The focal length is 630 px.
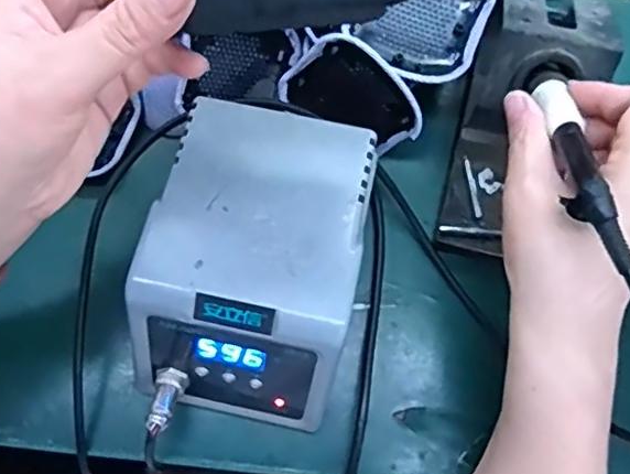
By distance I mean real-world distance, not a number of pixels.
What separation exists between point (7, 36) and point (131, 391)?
23.1 cm

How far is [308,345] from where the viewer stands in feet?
1.03

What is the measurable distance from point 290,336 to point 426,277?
0.436 feet

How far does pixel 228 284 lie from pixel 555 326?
158 millimetres

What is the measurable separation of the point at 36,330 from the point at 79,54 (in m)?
0.23

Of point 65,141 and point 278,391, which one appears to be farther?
point 278,391

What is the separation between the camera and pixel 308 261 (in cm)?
31.8

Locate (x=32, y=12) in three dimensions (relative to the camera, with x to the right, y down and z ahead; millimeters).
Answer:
(-106, -84, 234)

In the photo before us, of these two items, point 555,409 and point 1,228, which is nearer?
point 1,228

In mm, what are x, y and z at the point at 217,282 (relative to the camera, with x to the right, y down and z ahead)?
(-49, 23, 312)

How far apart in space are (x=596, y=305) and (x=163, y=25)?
230 mm

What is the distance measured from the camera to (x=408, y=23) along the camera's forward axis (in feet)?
1.31

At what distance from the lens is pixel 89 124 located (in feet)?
0.90

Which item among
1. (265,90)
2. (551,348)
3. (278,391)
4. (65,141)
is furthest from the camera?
(265,90)

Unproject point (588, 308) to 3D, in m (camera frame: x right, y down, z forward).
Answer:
(0.128, 0.034, 0.303)

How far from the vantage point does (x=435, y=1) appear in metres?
0.40

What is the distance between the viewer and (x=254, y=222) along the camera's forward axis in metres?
0.33

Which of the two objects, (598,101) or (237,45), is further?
(237,45)

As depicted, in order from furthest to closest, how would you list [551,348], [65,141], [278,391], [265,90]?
[265,90], [278,391], [551,348], [65,141]

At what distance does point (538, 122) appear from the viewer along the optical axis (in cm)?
33.5

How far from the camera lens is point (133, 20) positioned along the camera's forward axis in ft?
0.72

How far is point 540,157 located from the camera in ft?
1.07

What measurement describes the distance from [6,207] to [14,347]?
17.6 centimetres
